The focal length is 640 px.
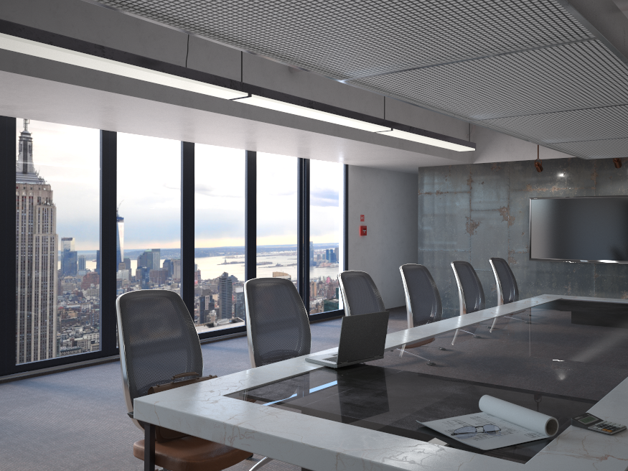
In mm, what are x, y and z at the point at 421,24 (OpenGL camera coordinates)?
(433, 849, -2536)

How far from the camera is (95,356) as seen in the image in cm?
708

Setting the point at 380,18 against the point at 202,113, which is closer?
the point at 380,18

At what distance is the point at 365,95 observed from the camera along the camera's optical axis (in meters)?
7.76

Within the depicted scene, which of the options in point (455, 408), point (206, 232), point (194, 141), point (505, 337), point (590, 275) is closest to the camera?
point (455, 408)

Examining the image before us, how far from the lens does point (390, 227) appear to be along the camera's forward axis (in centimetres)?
1180

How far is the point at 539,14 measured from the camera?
7.91ft

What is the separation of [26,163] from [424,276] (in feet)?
13.4

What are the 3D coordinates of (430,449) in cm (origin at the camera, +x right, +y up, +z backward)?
(39, -72, -214)

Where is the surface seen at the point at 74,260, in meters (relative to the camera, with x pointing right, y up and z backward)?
(-2.56, -0.26, -6.87)

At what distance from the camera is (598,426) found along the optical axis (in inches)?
91.7

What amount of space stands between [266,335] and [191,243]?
14.3 feet

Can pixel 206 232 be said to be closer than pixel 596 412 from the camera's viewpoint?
No

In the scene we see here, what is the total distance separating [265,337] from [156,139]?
14.5 ft

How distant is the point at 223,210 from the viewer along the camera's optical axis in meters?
8.59

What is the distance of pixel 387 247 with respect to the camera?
11747 mm

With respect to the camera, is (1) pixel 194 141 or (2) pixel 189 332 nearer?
(2) pixel 189 332

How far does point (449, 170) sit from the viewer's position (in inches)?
414

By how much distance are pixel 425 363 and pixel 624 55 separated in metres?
1.85

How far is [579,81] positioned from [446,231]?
23.4ft

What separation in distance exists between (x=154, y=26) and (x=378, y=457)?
4.30m

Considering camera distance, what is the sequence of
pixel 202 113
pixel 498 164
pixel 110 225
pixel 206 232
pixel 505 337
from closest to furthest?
pixel 505 337, pixel 202 113, pixel 110 225, pixel 206 232, pixel 498 164

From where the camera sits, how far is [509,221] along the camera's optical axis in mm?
9888
